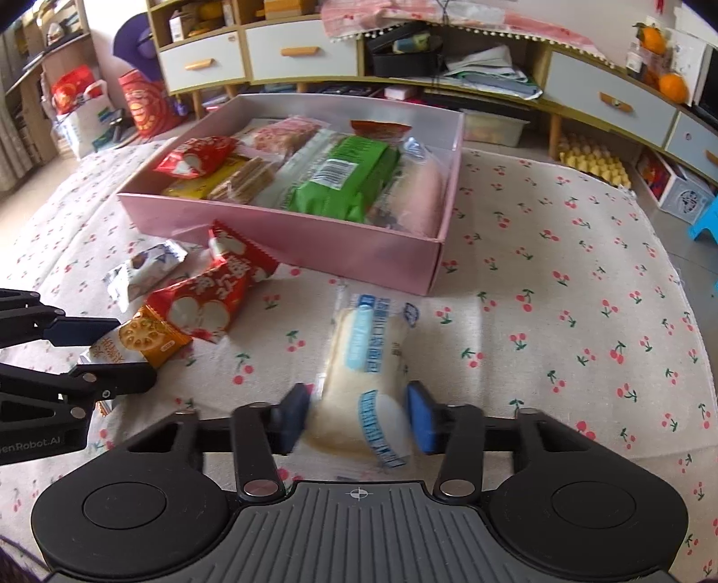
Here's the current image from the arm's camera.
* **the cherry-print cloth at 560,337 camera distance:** 18.0 centimetres
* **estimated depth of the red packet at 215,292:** 17.8 centimetres
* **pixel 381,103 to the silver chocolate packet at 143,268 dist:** 25.8 centimetres
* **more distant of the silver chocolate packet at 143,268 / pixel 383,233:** the silver chocolate packet at 143,268
